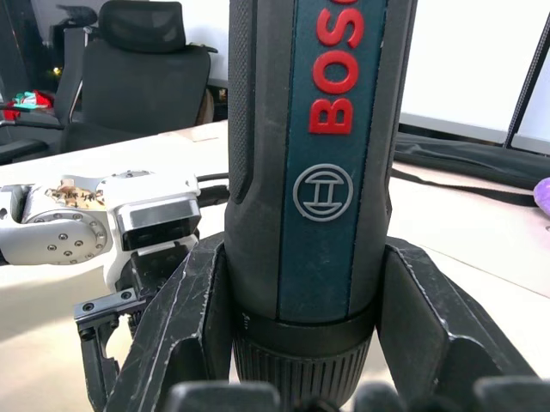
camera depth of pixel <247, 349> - 82 mm
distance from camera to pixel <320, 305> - 72 mm
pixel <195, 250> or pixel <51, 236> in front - Pixel <195, 250>
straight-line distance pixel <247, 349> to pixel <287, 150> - 50 mm
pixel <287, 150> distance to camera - 64 mm
